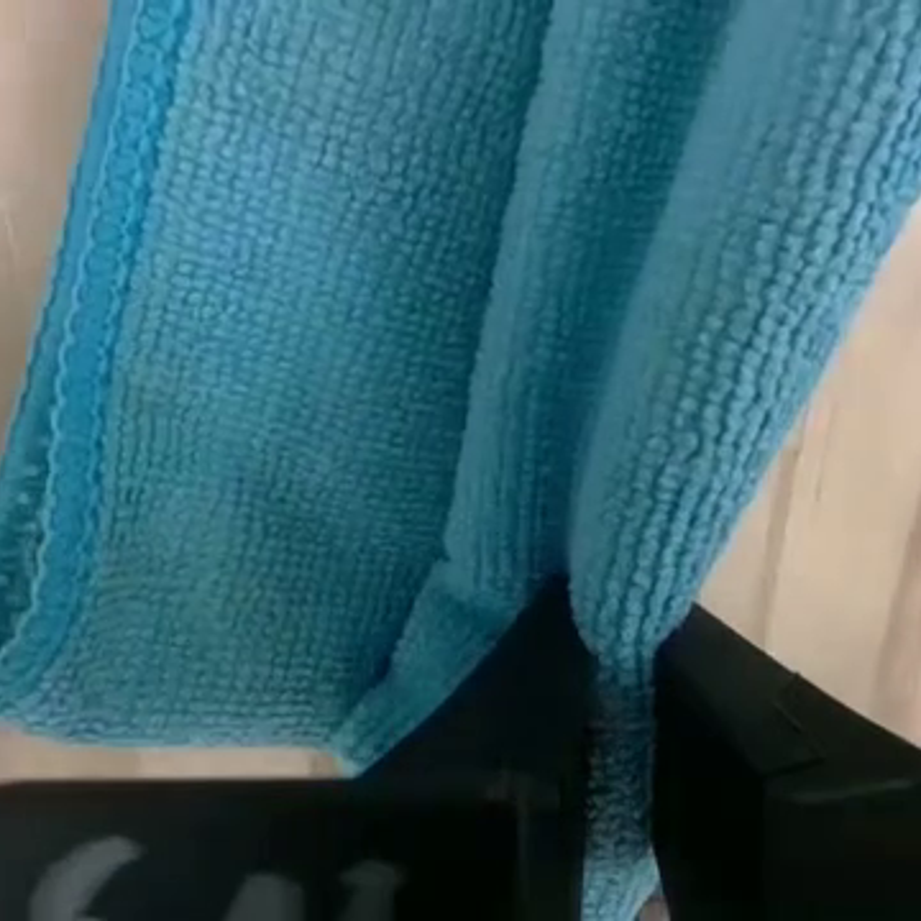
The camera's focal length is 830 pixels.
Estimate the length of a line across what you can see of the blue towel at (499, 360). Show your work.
Real size ≈ 7.6 cm
Edge pixels: (67, 220), (772, 449)
Size in pixels = √((772 − 67)² + (449 − 220)²) = 741 px
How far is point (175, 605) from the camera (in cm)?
10.4
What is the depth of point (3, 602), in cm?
9.7
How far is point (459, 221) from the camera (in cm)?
10.0
